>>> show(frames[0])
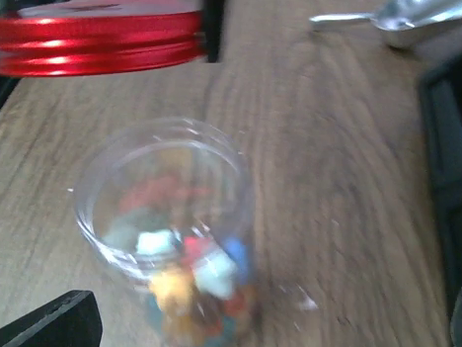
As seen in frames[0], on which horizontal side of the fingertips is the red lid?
left
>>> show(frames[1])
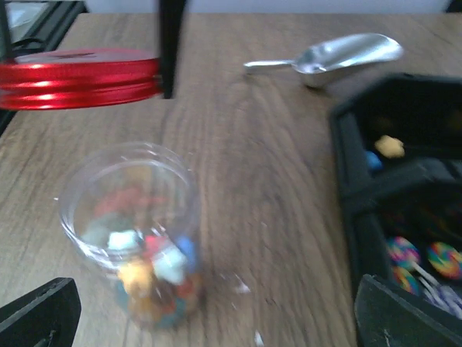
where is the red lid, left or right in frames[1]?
left
